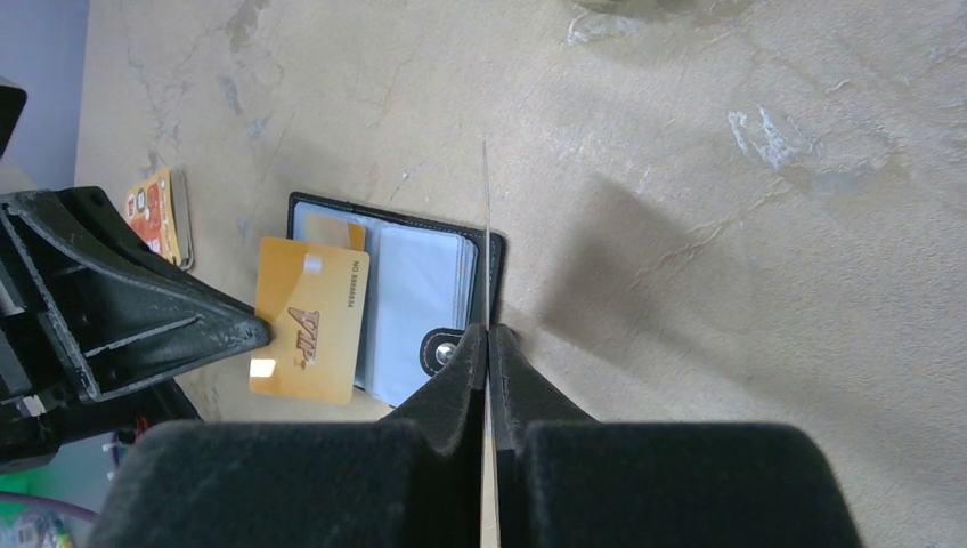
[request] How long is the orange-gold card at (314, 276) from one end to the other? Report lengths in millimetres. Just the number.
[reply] 82
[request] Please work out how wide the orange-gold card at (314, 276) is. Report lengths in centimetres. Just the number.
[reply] 5.2
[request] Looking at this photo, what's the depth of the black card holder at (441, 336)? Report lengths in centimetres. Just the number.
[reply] 23.6
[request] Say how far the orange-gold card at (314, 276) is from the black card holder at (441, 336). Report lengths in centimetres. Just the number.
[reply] 7.5
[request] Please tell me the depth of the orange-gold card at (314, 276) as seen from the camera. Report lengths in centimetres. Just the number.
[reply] 25.3
